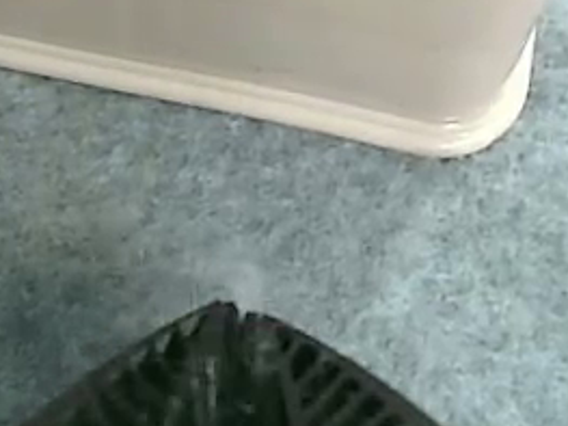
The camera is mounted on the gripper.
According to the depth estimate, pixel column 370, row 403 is 11.0 centimetres from the camera.
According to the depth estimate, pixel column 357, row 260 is 17.8 centimetres from the camera.
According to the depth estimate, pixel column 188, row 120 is 18.9 centimetres from the camera.
